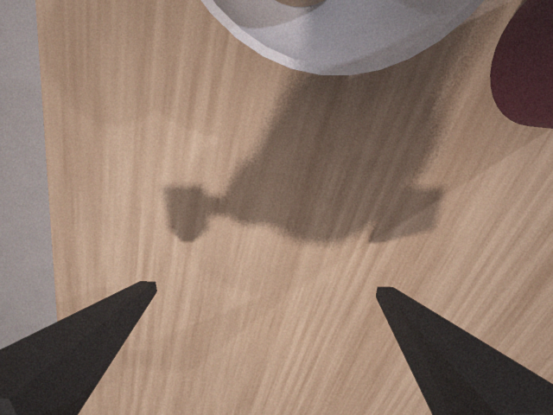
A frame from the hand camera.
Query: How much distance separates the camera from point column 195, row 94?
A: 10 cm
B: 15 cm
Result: A: 10 cm
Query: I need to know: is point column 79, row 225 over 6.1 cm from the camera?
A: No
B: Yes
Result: B: Yes
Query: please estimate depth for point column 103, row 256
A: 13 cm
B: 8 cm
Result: A: 13 cm
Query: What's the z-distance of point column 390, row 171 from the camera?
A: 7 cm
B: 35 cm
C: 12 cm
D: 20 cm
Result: C: 12 cm
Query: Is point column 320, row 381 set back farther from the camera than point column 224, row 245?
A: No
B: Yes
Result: B: Yes
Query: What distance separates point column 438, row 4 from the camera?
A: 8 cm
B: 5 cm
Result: A: 8 cm
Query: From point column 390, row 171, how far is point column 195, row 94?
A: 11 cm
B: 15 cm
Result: A: 11 cm
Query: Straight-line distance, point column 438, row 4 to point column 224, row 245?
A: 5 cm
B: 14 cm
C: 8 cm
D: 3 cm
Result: B: 14 cm
